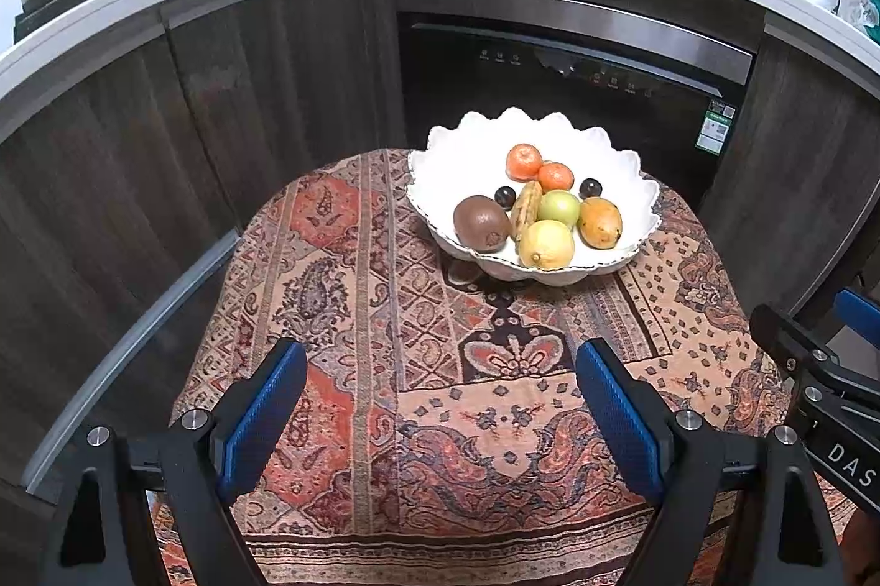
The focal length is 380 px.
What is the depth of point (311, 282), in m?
0.39
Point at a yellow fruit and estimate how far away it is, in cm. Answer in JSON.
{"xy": [546, 240], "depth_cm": 34.4}
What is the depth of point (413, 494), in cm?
23.8
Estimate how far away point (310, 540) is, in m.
0.20
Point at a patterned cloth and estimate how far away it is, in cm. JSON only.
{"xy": [440, 476], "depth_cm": 24.9}
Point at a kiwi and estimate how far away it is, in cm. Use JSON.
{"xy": [481, 224], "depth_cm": 37.9}
